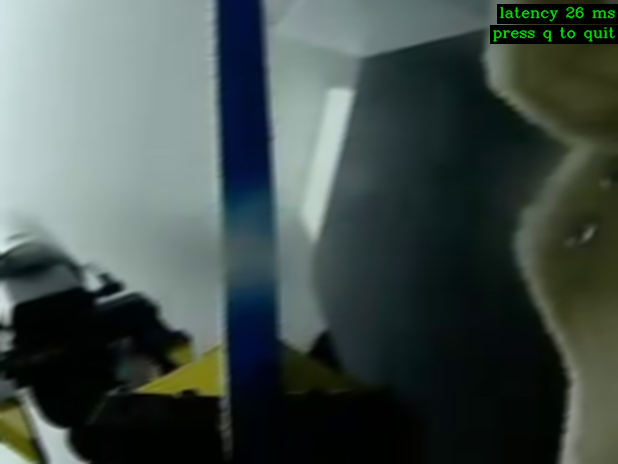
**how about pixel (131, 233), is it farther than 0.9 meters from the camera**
Yep.

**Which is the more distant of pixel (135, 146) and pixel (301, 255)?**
Pixel (301, 255) is further away.

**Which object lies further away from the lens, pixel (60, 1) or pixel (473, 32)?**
It's pixel (60, 1).

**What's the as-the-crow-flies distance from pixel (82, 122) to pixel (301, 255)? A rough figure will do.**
Straight line: 0.9 meters.

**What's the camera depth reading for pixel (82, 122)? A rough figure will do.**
About 1.4 meters.

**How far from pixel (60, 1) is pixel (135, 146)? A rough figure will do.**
I'd say 0.6 meters.

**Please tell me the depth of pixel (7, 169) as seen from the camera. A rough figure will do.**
About 1.4 meters from the camera.

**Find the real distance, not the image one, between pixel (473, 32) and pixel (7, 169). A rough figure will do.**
Roughly 1.7 meters.

